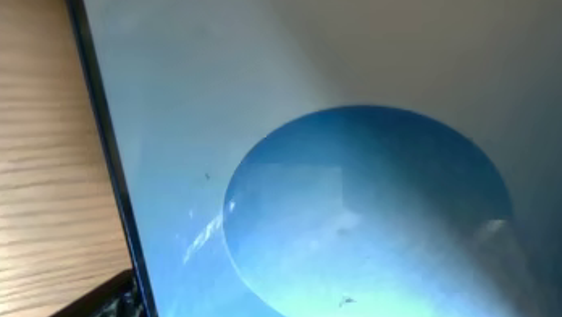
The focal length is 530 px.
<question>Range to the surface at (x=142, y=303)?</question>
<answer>around 100 millimeters</answer>
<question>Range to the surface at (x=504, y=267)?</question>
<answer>around 78 millimeters</answer>
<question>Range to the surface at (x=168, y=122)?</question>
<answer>around 77 millimeters</answer>
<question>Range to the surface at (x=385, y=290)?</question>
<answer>around 84 millimeters</answer>
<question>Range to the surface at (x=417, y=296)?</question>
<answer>around 84 millimeters</answer>
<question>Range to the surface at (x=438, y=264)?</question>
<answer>around 80 millimeters</answer>
